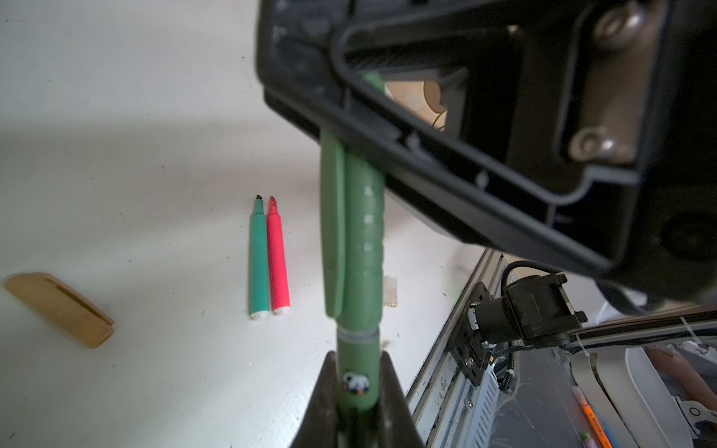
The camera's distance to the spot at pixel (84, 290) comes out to 0.165 meters.
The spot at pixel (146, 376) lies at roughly 0.166 meters from the camera.
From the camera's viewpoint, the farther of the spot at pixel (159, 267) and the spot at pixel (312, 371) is the spot at pixel (312, 371).
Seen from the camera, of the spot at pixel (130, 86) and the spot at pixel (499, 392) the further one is the spot at pixel (499, 392).
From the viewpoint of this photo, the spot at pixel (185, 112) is 0.267 meters away.
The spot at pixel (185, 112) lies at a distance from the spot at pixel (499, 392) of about 0.557 meters.
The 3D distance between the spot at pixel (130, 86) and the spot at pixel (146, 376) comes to 0.247 meters.
